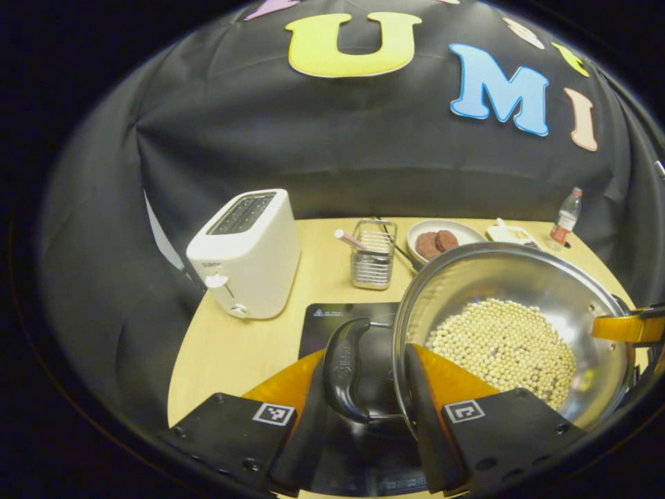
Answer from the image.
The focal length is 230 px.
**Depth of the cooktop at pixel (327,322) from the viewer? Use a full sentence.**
The distance from the camera to the cooktop at pixel (327,322) is 31.6 centimeters.

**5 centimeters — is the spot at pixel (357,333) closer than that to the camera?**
No.

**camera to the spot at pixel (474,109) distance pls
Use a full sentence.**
The camera sees the spot at pixel (474,109) at a depth of 37.0 centimeters.

